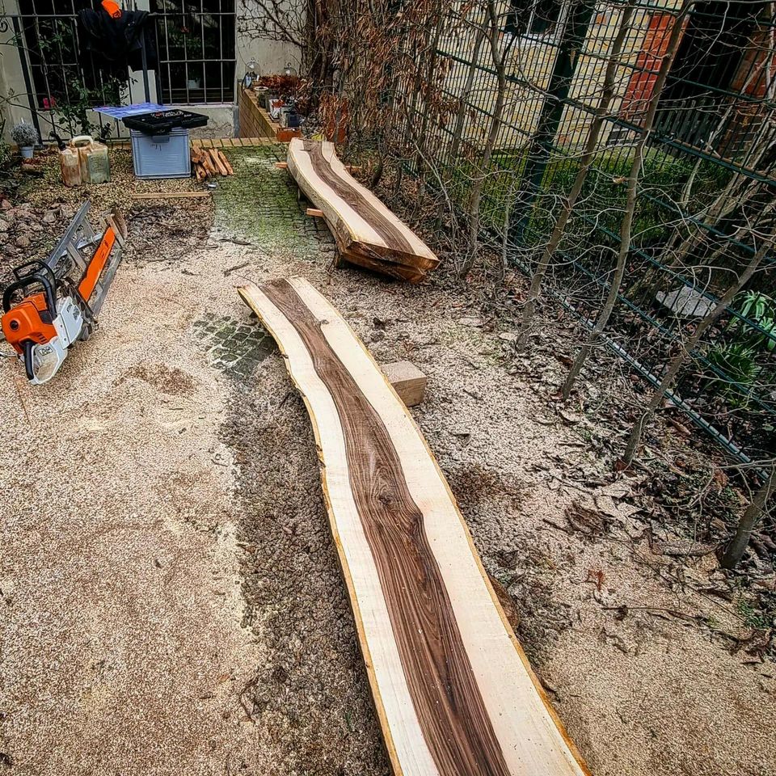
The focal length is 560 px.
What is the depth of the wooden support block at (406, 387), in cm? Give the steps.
Edges: (389, 363), (419, 404)
True span: about 32.1 cm
Span in pixels = sqrt((419 - 389)^2 + (404 - 363)^2) = 51 px
Depth = focal length * true span / span in pixels = 560 * 32.1 / 51 = 352.5 cm
